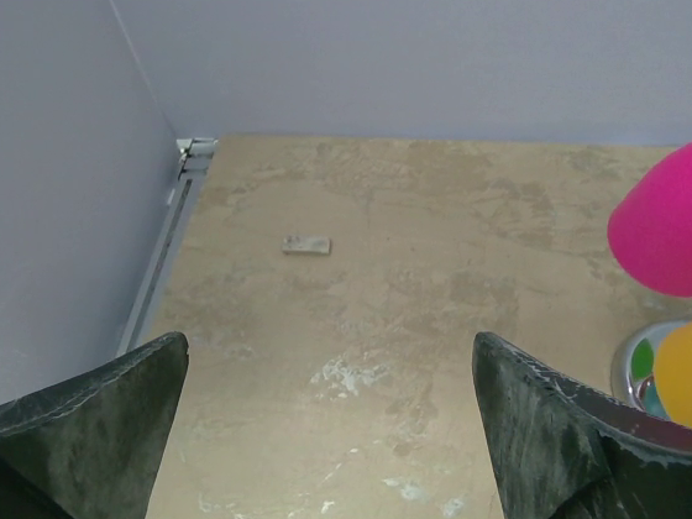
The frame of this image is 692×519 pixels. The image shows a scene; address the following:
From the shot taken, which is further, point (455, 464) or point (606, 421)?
point (455, 464)

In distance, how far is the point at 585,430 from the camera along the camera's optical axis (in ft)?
0.255

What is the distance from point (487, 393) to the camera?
0.435 ft

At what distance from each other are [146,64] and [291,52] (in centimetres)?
18.9

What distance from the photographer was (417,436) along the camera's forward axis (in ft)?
1.444

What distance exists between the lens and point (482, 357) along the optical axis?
13.7 cm

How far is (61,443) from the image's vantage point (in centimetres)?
8.4

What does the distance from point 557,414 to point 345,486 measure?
37.7cm

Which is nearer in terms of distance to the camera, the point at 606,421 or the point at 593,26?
the point at 606,421

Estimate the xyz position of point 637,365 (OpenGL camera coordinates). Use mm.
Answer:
(275, -100, -444)

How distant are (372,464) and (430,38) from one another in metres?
0.461

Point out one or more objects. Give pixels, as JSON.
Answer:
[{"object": "pink glass", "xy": [683, 216]}]

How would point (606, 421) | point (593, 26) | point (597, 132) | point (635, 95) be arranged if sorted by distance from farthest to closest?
point (597, 132) > point (635, 95) > point (593, 26) > point (606, 421)

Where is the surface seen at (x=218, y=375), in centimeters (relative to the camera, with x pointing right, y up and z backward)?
(-13.0, -11.7, -48.9)

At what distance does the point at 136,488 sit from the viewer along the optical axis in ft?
0.372

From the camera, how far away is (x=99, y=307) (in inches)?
20.94

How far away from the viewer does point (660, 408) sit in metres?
0.414

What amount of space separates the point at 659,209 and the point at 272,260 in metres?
0.394
